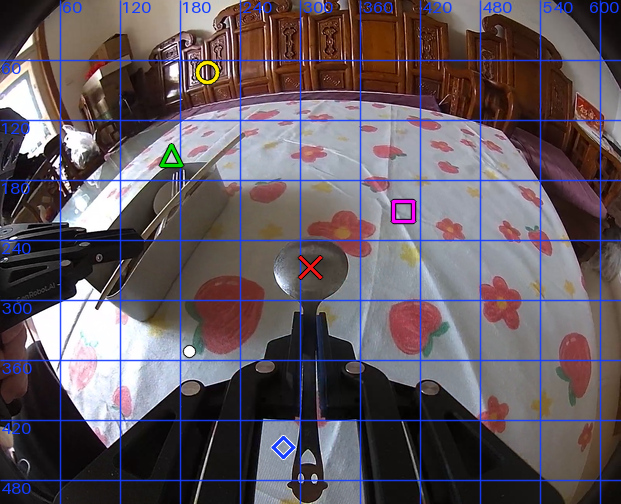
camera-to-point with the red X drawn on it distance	13.8 centimeters
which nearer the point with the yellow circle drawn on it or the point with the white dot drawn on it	The point with the white dot drawn on it
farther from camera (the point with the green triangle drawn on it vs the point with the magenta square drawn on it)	The point with the green triangle drawn on it
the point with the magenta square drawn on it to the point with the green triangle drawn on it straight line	52.0 centimeters
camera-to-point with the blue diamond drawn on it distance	13.4 centimeters
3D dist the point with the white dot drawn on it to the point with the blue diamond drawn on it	11.6 centimeters
